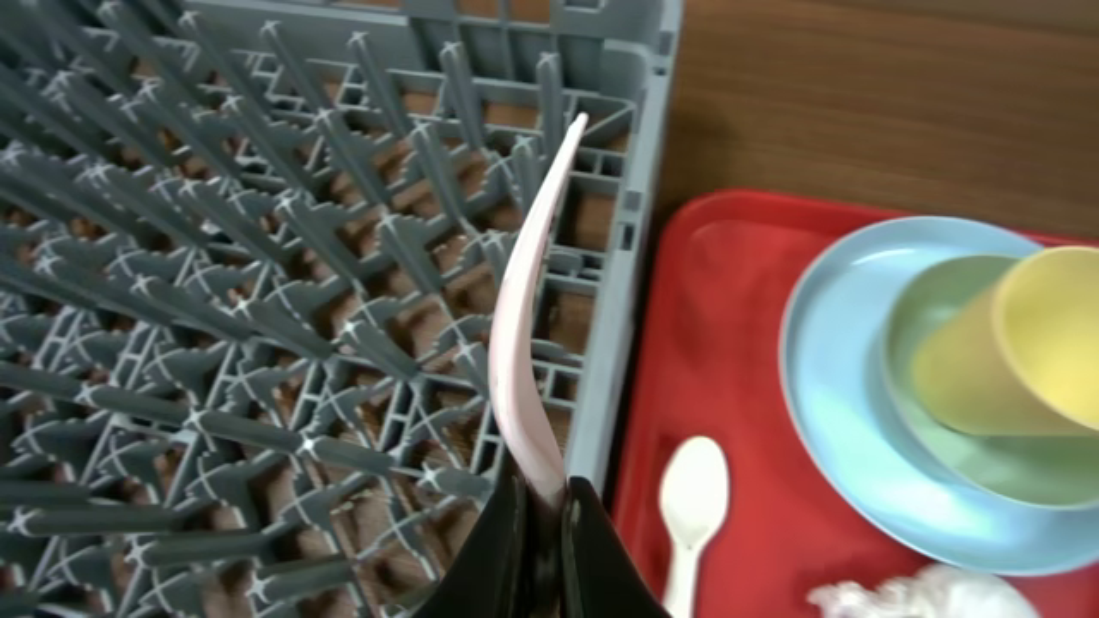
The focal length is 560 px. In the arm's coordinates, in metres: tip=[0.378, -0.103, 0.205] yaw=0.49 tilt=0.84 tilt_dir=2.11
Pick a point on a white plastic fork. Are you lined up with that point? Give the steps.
White plastic fork: at (517, 402)
Where the gripper would land if it went straight down: (566, 525)
Offset right in the picture ≈ -0.004 m
Offset up in the picture ≈ 0.017 m
Picture right, in the arm's axes = (cos(yaw), sin(yaw)) = (cos(0.49), sin(0.49)) = (0.882, 0.471)
Picture up, in the arm's axes = (-sin(yaw), cos(yaw)) = (-0.471, 0.882)
Move = offset right × picture right + offset up × picture up = -0.004 × (0.882, 0.471) + 0.017 × (-0.471, 0.882) = (-0.012, 0.013) m
Goal = tip + move = (0.378, -0.103) + (-0.012, 0.013) = (0.366, -0.090) m
Distance to move = √((-0.012)² + 0.013²) = 0.018 m
Lined up (within 0.02 m)? 0.018 < 0.02, so yes
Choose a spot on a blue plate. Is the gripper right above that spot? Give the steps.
Blue plate: at (983, 533)
Where the gripper would land if it went straight down: (566, 525)
Offset right in the picture ≈ 0.205 m
Offset up in the picture ≈ -0.002 m
Picture right, in the arm's axes = (cos(yaw), sin(yaw)) = (cos(0.49), sin(0.49)) = (0.882, 0.471)
Picture up, in the arm's axes = (-sin(yaw), cos(yaw)) = (-0.471, 0.882)
Move = offset right × picture right + offset up × picture up = 0.205 × (0.882, 0.471) + (-0.002) × (-0.471, 0.882) = (0.182, 0.095) m
Goal = tip + move = (0.378, -0.103) + (0.182, 0.095) = (0.560, -0.008) m
Distance to move = √(0.182² + 0.095²) = 0.205 m
Lined up (within 0.02 m)? 0.205 ≥ 0.02, so no
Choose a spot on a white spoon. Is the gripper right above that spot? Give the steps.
White spoon: at (696, 472)
Where the gripper would land if it went straight down: (566, 525)
Offset right in the picture ≈ 0.067 m
Offset up in the picture ≈ 0.026 m
Picture right, in the arm's axes = (cos(yaw), sin(yaw)) = (cos(0.49), sin(0.49)) = (0.882, 0.471)
Picture up, in the arm's axes = (-sin(yaw), cos(yaw)) = (-0.471, 0.882)
Move = offset right × picture right + offset up × picture up = 0.067 × (0.882, 0.471) + 0.026 × (-0.471, 0.882) = (0.047, 0.054) m
Goal = tip + move = (0.378, -0.103) + (0.047, 0.054) = (0.425, -0.049) m
Distance to move = √(0.047² + 0.054²) = 0.072 m
Lined up (within 0.02 m)? 0.072 ≥ 0.02, so no
